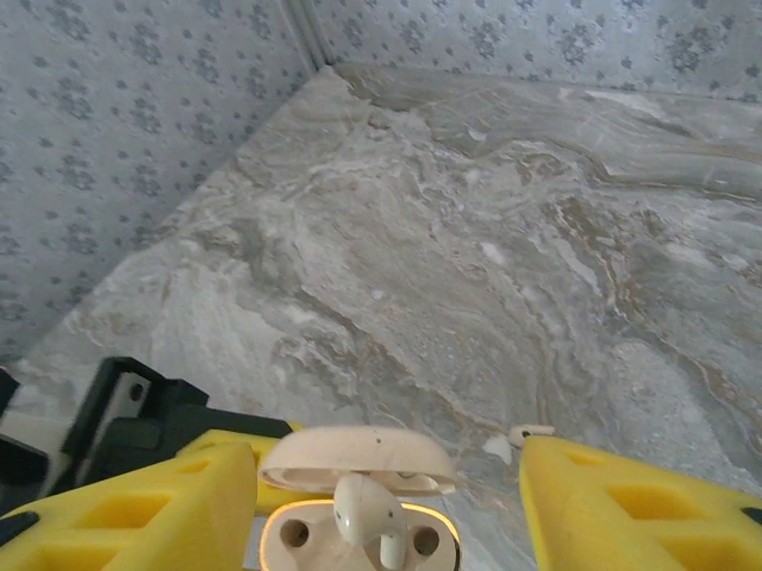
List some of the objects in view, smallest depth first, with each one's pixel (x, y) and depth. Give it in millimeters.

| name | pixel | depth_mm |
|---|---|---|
| white wireless earbud | [364, 510] | 107 |
| white earbud charging case | [304, 535] | 130 |

